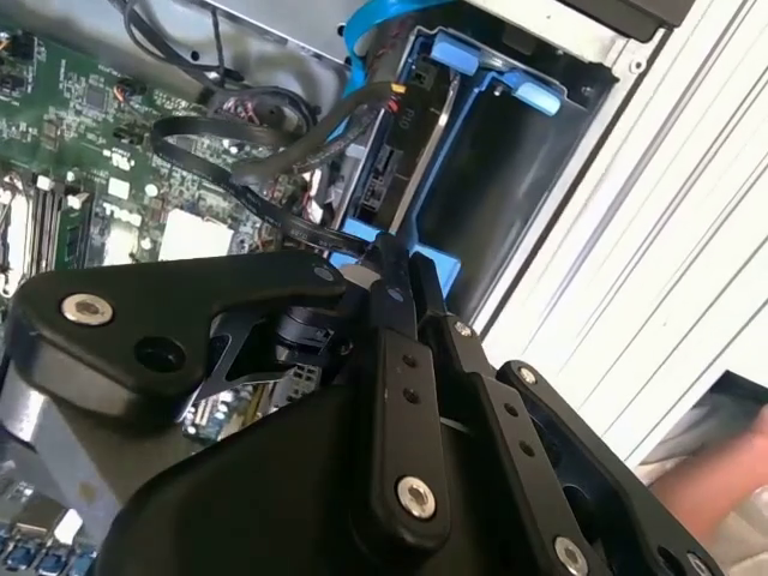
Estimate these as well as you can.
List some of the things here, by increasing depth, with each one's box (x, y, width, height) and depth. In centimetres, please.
1. black cable: [108, 0, 131, 91], 29.1 cm
2. black cable: [208, 86, 110, 47], 29.5 cm
3. green motherboard: [0, 20, 260, 257], 31.0 cm

